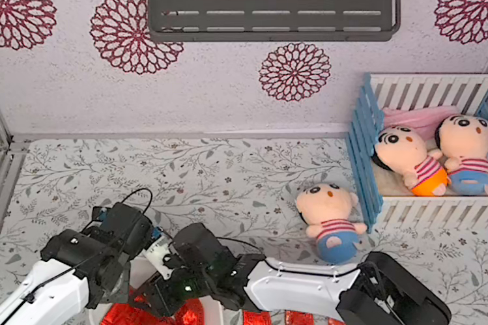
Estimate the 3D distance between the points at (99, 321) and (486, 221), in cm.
82.4
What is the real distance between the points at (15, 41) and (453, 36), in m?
0.973
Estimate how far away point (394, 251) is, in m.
1.029
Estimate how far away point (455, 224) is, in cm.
105.0
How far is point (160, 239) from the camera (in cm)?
82.7
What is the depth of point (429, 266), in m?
1.005
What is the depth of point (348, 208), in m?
1.013
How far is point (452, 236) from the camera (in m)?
1.052
